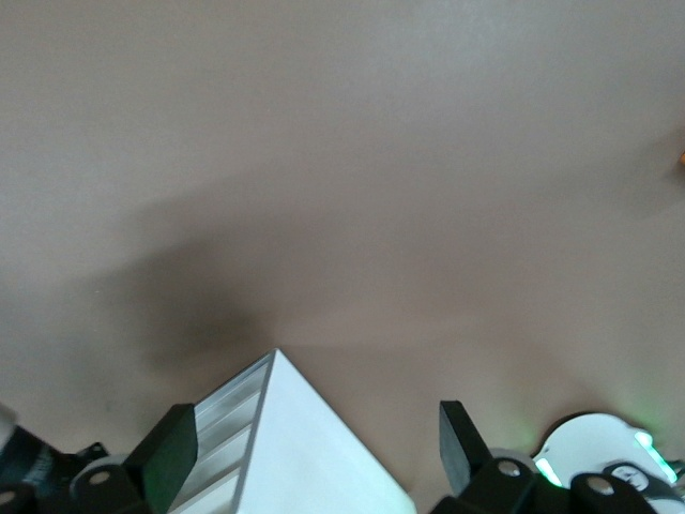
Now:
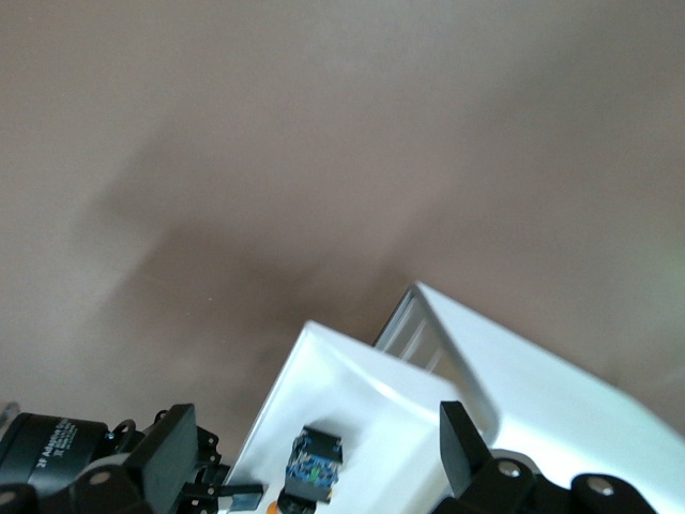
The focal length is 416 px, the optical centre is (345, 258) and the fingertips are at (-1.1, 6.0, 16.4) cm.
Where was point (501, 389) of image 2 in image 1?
[260, 484]
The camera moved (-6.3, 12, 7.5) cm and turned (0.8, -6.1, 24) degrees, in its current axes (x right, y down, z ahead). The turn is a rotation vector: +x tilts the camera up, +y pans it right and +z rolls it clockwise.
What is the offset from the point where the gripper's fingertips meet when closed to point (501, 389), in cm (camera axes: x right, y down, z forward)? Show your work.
Same point in image 1: (260, 484)
Lens distortion: small
Without the rotation = (260, 484) rotated by (-0.8, 6.1, -24) degrees = (404, 497)
Parallax in y = 497 - 389 = 108 px
Pixels from centre = 497 - 258 = 239 px
Depth = (focal length * move down - pixels from centre * move ahead) / parallax = (416 * 12 - 239 * 7.5) / 108 = (4992 - 1792.5) / 108 = 3199.5 / 108 = 29.6 cm
Right of the camera = (x - centre x) * depth / focal length = (501 - 345) * 29.6 / 416 = 11.1 cm
Down from the camera = (y - centre y) * depth / focal length = (389 - 258) * 29.6 / 416 = 9.3 cm
Offset = (right, down, depth) - fingertips = (11.1, 9.3, 29.6) - (-1.1, 6.0, 16.4) = (12.2, 3.3, 13.2) cm
Between the fingers? no
